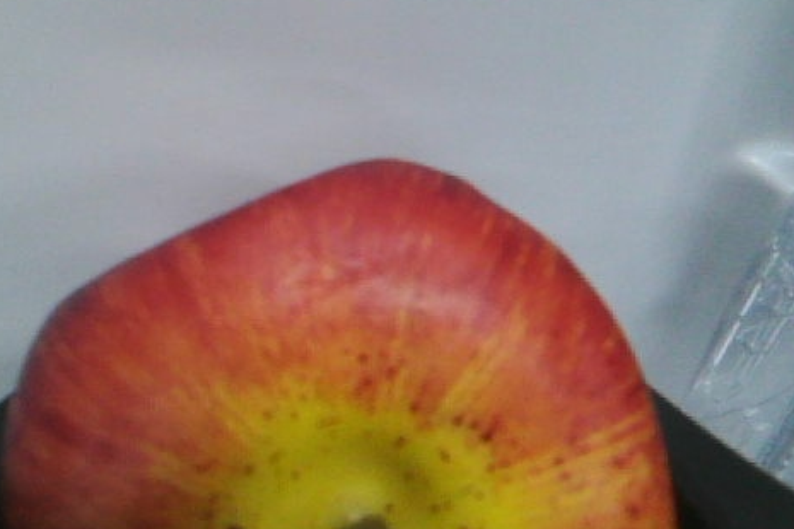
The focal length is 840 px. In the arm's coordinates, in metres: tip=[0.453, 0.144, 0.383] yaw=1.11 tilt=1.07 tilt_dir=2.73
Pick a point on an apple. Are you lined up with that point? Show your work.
Apple: pixel (345, 408)
Going straight down, the gripper lands at: (348, 405)
Error right in the picture ≈ 0.002 m
Error up in the picture ≈ -0.020 m
Picture right, in the arm's axes = (cos(yaw), sin(yaw)) = (cos(1.11), sin(1.11)) = (0.445, 0.896)
Picture up, in the arm's axes = (-sin(yaw), cos(yaw)) = (-0.896, 0.445)
Move = error right × picture right + error up × picture up = 0.002 × (0.445, 0.896) + (-0.020) × (-0.896, 0.445) = (0.019, -0.007) m
Target = tip + move = (0.453, 0.144) + (0.019, -0.007) = (0.472, 0.137) m
Distance to move = √(0.019² + (-0.007)²) = 0.02025 m
Lined up (within 0.02 m)? 0.02025 ≥ 0.02, so no
